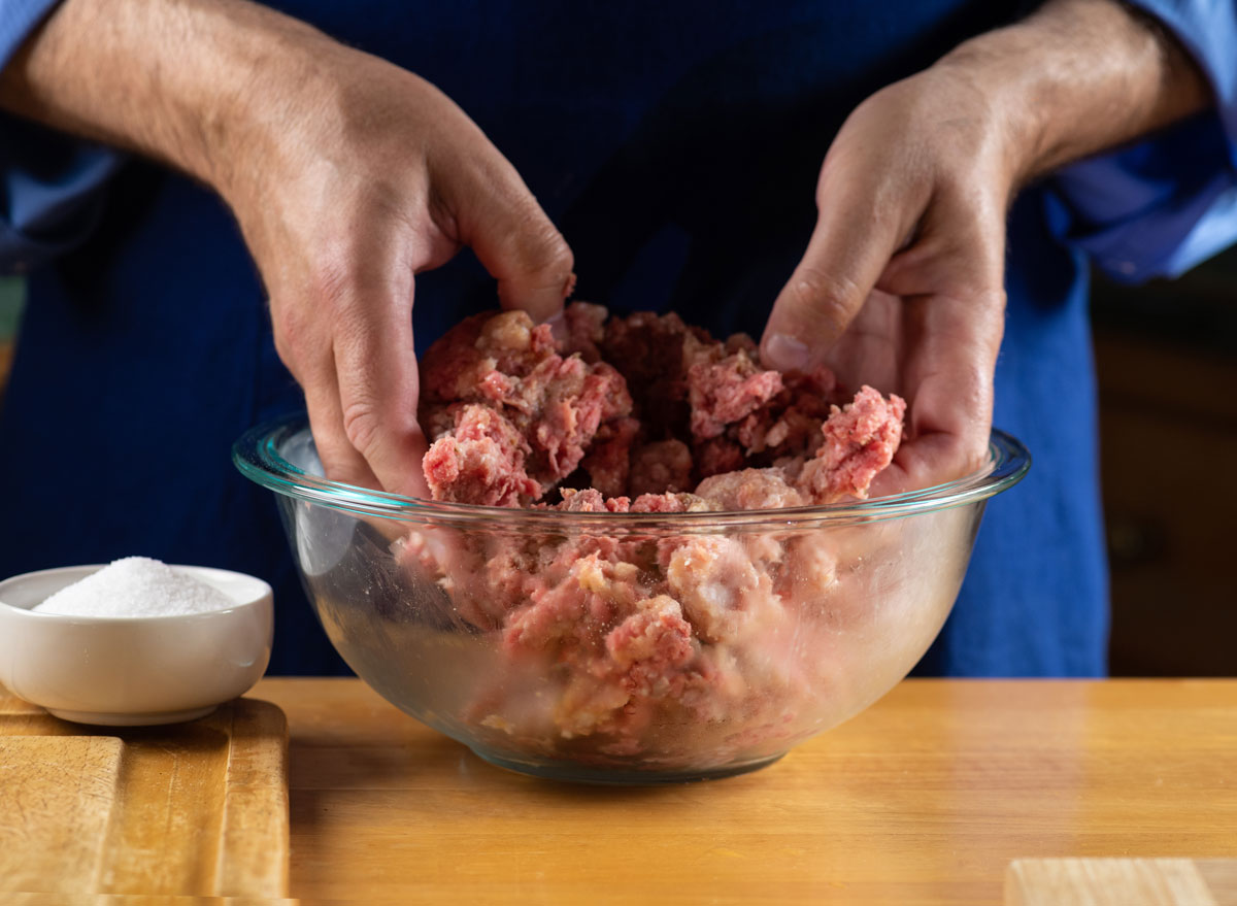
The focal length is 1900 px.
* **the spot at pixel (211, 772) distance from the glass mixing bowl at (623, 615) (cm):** 14.6
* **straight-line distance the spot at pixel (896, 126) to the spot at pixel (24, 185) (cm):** 41.5
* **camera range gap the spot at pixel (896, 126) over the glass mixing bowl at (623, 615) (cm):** 10.7
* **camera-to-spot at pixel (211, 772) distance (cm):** 61.7
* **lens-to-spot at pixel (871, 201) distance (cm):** 67.1
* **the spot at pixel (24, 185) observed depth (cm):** 87.5
